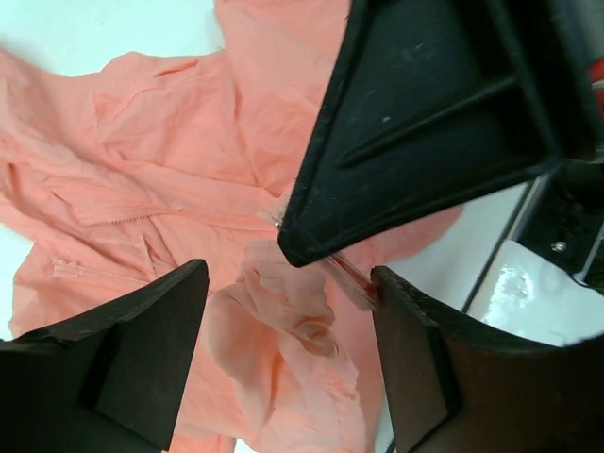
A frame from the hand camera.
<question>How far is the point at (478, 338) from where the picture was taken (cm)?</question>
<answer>7.5 cm</answer>
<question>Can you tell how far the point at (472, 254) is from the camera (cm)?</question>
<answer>39.8 cm</answer>
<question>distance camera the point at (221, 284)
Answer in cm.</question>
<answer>38.8 cm</answer>
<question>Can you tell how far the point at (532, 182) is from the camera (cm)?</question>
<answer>42.1 cm</answer>
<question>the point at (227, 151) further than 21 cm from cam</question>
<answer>yep</answer>
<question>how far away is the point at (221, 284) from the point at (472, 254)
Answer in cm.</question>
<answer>27.0 cm</answer>
